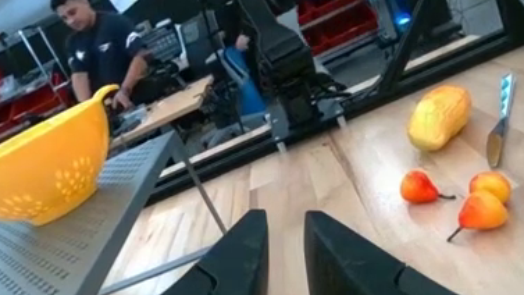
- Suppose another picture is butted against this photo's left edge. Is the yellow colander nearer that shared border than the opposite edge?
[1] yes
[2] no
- 1
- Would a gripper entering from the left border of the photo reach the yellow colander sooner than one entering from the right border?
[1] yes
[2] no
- 1
